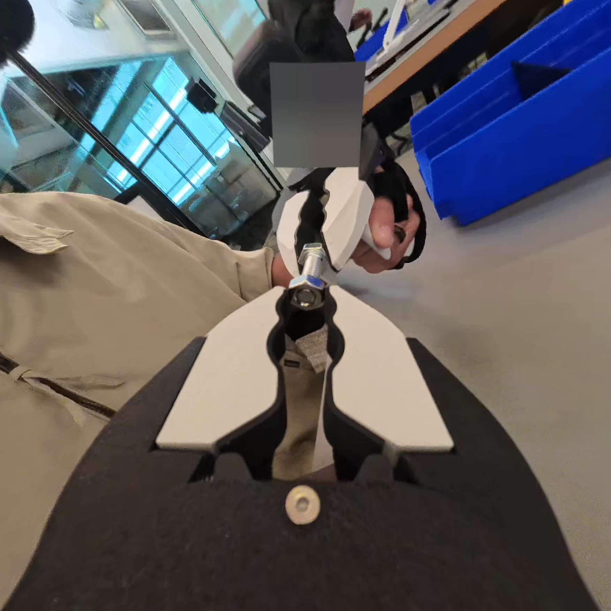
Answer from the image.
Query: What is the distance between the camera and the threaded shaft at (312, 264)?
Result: 15.1 centimetres
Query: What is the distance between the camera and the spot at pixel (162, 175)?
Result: 451.3 centimetres
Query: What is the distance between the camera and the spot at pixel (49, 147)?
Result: 313.1 centimetres
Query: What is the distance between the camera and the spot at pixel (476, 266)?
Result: 30.1 centimetres
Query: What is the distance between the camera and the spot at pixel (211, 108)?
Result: 324.0 centimetres
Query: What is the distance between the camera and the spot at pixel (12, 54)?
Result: 123.3 centimetres
